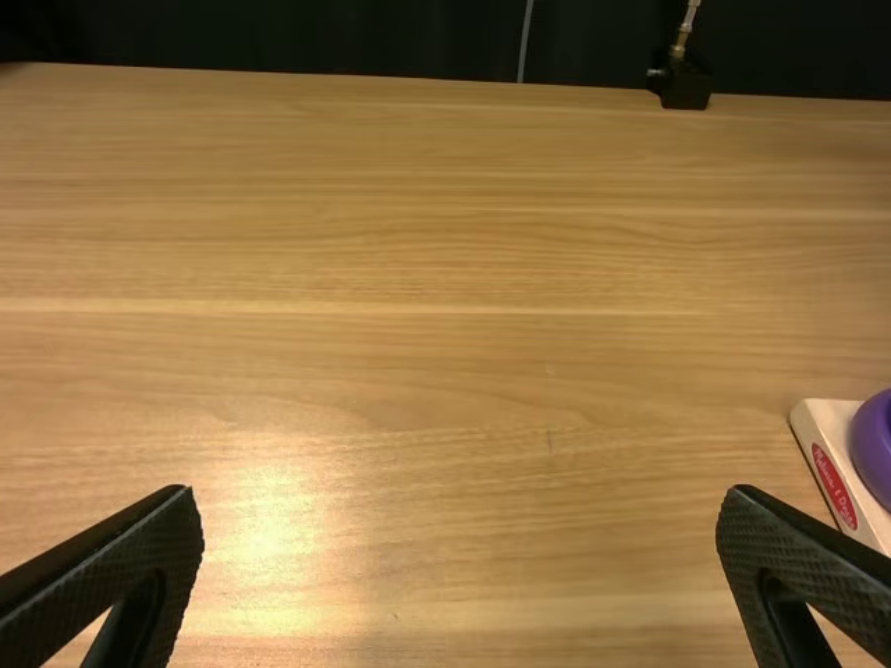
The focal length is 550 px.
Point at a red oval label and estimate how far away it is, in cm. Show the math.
Position in the image: (837, 493)
Opposite edges: (812, 444), (855, 529)
Apparent size = sqrt((855 - 812)^2 + (529 - 444)^2) = 95 px
Real size ≈ 3.9 cm
Depth = focal length * real size / apparent size = 550 * 3.9 / 95 = 22.6 cm
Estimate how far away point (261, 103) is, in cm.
49.7
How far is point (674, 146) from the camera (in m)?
0.482
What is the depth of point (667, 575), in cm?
20.9
